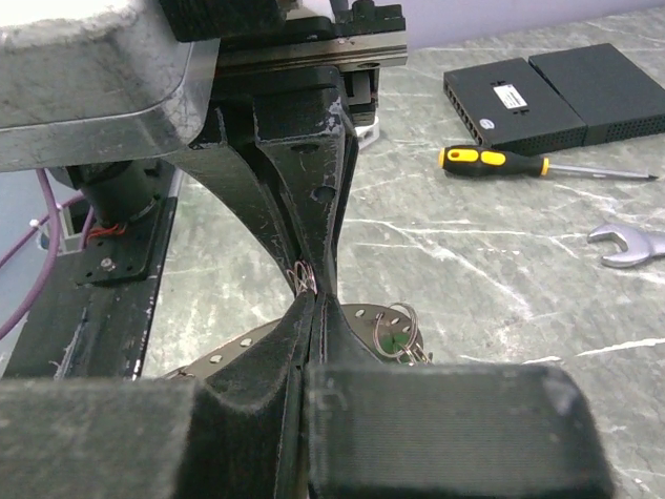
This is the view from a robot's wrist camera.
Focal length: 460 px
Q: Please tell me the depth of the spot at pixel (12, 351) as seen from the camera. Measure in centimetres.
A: 39.5 centimetres.
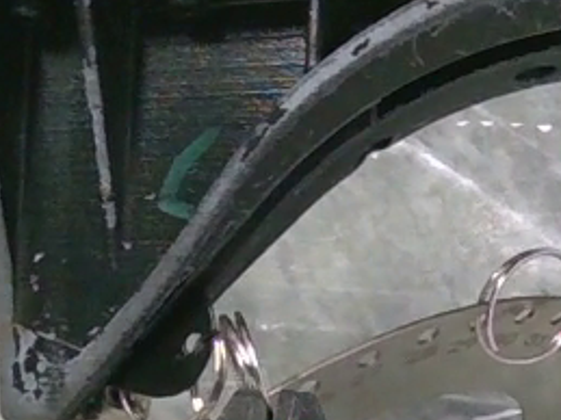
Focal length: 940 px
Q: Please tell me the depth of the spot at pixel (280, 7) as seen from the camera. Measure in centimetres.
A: 15.9 centimetres.
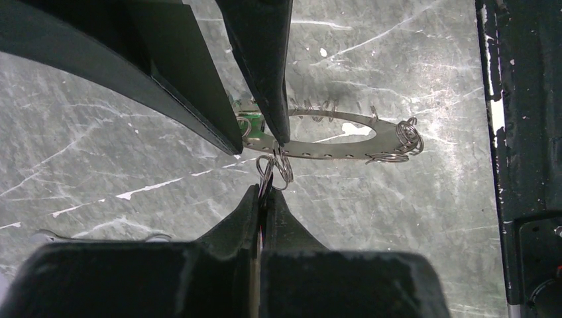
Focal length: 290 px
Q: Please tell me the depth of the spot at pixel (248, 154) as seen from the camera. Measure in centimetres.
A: 32.1 centimetres.
